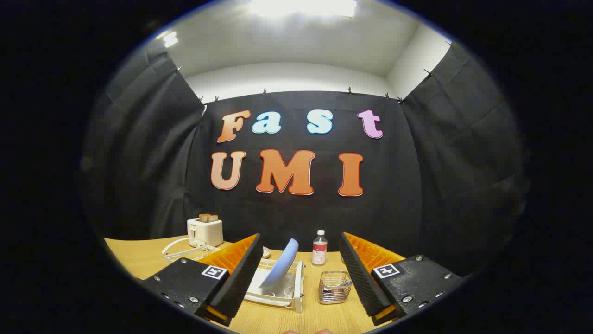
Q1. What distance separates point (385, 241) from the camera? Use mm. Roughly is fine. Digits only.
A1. 726

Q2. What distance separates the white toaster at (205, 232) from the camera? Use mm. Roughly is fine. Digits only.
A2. 527

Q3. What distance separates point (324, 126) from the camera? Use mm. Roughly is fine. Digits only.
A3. 1003

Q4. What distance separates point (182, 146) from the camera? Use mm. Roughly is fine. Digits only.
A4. 920

